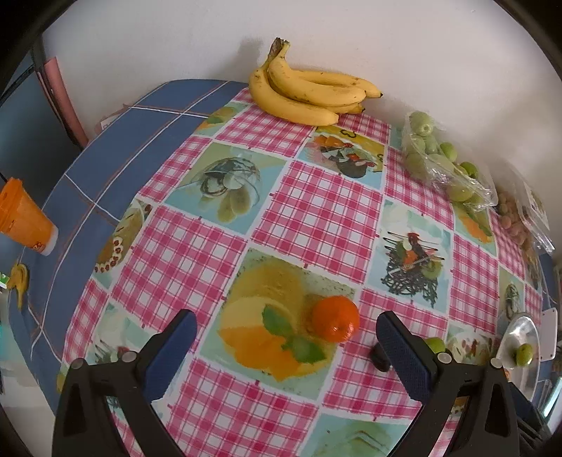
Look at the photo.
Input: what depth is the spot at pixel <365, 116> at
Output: That's 33.7 cm.
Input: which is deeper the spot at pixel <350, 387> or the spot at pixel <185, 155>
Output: The spot at pixel <185, 155>, it's more distant.
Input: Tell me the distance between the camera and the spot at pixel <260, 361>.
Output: That's 17.3 cm.
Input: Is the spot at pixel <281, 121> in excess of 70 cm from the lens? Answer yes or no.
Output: no
